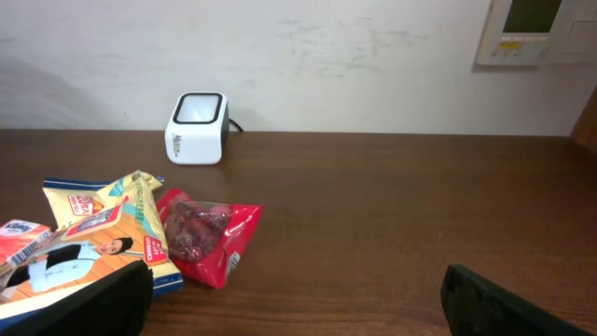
State whether the fingertips appear to the right or left of the red snack bag located at (208,228) in the image.
Answer: right
Is the packet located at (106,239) to the left of the fingers?
Answer: Yep.
